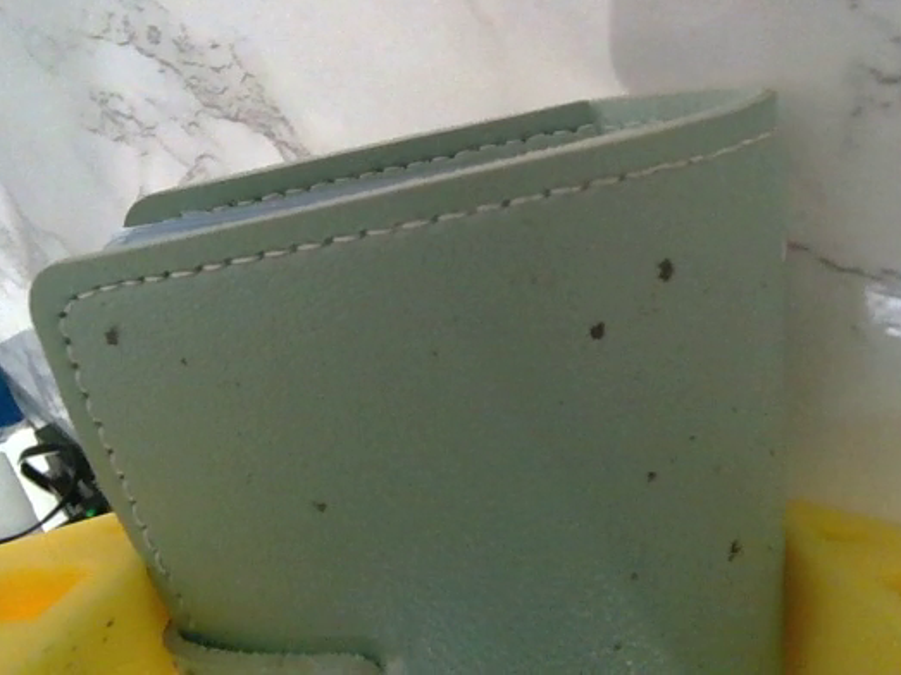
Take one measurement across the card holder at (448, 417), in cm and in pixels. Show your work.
True size ≈ 7.0 cm
Edges: (57, 382), (782, 382)
Size in pixels = 782 - 57 = 725 px
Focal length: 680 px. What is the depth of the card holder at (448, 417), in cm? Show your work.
Depth = focal length × true size / size in pixels = 680 × 7.0 / 725 = 6.6 cm
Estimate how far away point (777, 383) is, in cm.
7.0
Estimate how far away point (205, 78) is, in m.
0.137
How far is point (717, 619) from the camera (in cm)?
7.2
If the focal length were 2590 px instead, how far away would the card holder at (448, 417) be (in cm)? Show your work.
Depth = focal length × true size / size in pixels = 2590 × 7.0 / 725 = 25.0 cm
